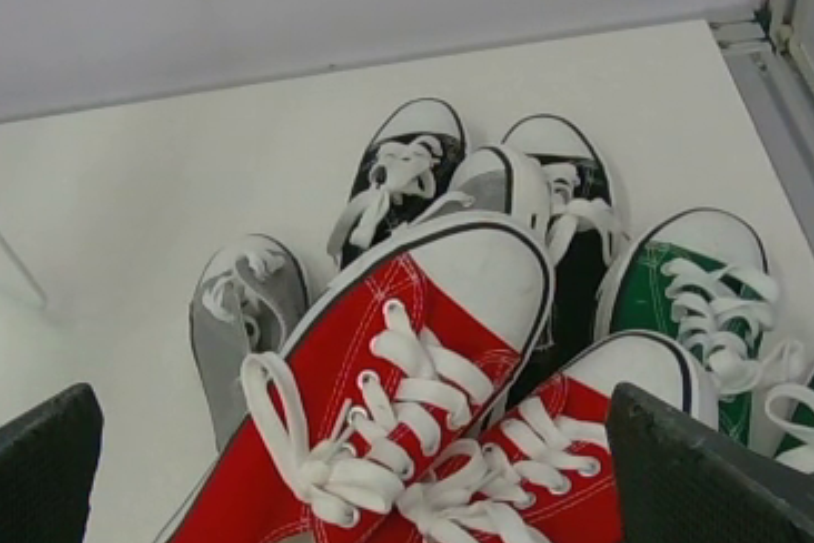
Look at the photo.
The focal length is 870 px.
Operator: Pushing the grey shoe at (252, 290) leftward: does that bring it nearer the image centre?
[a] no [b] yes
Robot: a
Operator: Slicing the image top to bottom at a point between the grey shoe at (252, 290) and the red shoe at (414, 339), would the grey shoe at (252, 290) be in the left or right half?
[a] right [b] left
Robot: b
